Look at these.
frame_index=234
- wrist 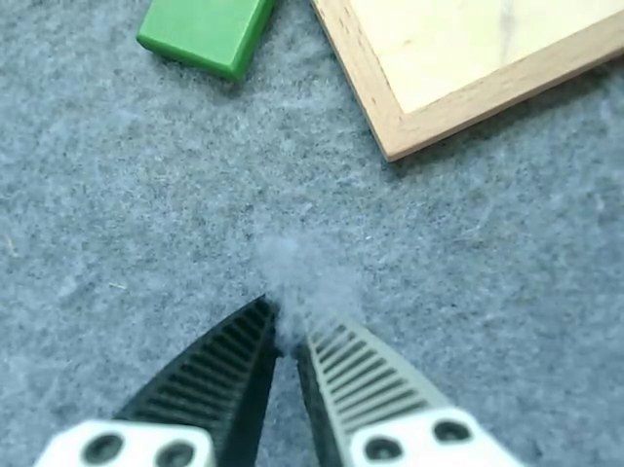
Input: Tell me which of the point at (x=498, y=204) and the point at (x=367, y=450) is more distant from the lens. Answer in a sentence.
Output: Looking at the point at (x=498, y=204) and the point at (x=367, y=450), the one further back is the point at (x=498, y=204).
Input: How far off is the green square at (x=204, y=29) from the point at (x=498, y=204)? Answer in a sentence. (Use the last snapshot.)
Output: The 3D distance between the point at (x=498, y=204) and the green square at (x=204, y=29) comes to 0.100 m.
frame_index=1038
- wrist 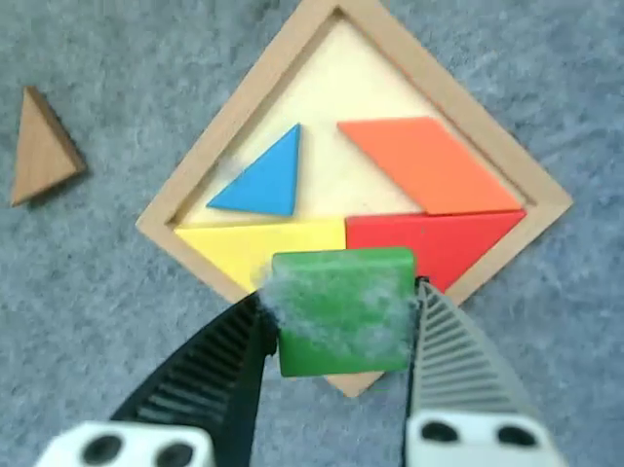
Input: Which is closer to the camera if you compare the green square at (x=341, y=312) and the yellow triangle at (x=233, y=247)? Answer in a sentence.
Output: Comparing the green square at (x=341, y=312) with the yellow triangle at (x=233, y=247), the nearer to the camera is the green square.
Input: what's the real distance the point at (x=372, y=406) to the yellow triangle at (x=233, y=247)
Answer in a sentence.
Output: The distance from the point at (x=372, y=406) to the yellow triangle at (x=233, y=247) is 0.099 m.
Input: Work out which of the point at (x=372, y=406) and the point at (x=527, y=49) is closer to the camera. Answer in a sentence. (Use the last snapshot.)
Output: The nearer to the camera, of the point at (x=372, y=406) and the point at (x=527, y=49), is the point at (x=527, y=49).
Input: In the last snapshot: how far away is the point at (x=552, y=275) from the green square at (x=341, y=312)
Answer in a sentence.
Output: The point at (x=552, y=275) lies at a distance from the green square at (x=341, y=312) of about 0.107 m.
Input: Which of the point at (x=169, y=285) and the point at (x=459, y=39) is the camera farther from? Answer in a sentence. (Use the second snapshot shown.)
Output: Measured from the camera, the farther of the point at (x=169, y=285) and the point at (x=459, y=39) is the point at (x=169, y=285).
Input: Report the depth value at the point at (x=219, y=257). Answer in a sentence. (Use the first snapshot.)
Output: The range from the camera to the point at (x=219, y=257) is 0.136 m.
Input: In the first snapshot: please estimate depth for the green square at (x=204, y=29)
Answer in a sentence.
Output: The camera is separated from the green square at (x=204, y=29) by 0.131 m.
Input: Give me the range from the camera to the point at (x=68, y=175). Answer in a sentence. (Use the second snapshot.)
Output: From the lens, the point at (x=68, y=175) is about 0.172 m away.
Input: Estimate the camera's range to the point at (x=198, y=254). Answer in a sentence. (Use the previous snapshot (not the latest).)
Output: From where the picture was taken, the point at (x=198, y=254) is about 0.137 m away.
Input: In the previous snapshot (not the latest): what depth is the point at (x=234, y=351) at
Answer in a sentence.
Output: The distance from the camera to the point at (x=234, y=351) is 0.104 m.
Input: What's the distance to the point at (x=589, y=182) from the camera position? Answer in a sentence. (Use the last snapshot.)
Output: The camera sees the point at (x=589, y=182) at a depth of 0.167 m.
